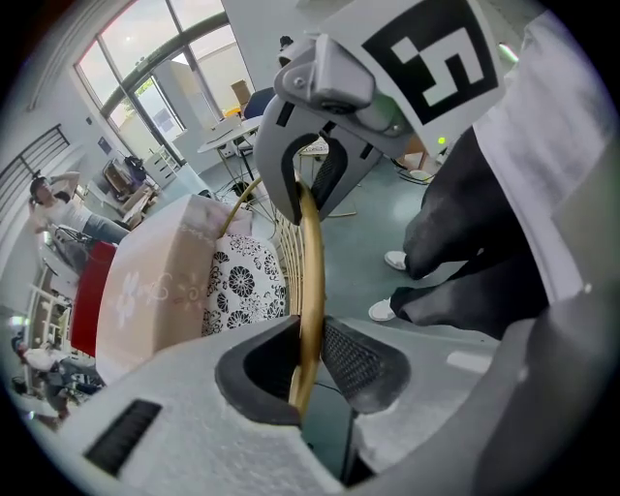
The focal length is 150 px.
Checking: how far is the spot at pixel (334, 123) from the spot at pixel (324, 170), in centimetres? about 5.4 cm
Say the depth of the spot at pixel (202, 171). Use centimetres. about 214.2 cm
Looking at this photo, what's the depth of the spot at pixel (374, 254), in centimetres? about 86.8 cm
